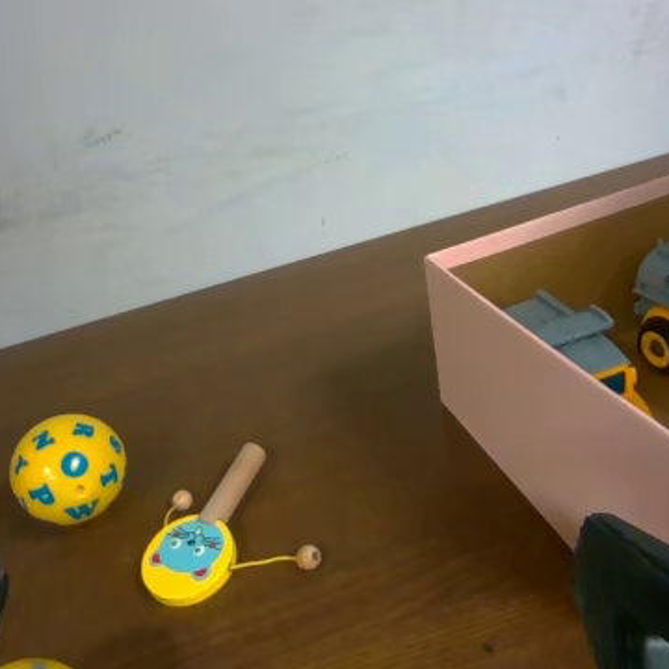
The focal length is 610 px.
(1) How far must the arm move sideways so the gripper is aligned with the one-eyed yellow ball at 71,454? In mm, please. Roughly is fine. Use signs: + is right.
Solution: -122
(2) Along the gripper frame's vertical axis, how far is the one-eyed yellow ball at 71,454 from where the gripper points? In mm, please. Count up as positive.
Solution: -132
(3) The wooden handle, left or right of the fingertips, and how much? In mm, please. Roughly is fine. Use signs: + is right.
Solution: -35
